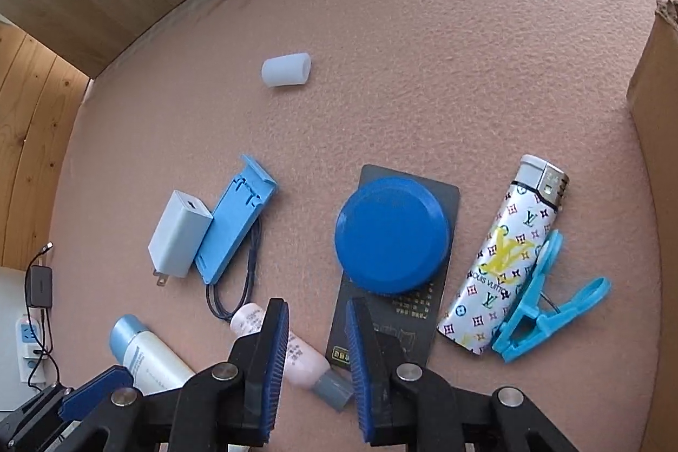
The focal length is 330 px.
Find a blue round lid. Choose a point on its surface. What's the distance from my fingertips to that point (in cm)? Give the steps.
Where the fingertips would meet: pixel (318, 313), depth ≈ 12.9 cm
Blue round lid: pixel (390, 228), depth ≈ 13.4 cm
Forward = object depth - fingertip depth = 13.4 - 12.9 = 0.5 cm
Right of the fingertips ≈ 3.0 cm
Down from the fingertips ≈ -3.4 cm
Straight-line distance = sqrt(forward^2 + right^2 + down^2) = sqrt(0.5^2 + 3.0^2 + (-3.4)^2) = 4.6 cm
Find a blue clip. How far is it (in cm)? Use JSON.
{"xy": [547, 321], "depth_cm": 9.6}
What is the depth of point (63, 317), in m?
0.361
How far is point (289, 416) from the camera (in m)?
0.157
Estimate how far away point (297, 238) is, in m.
0.175
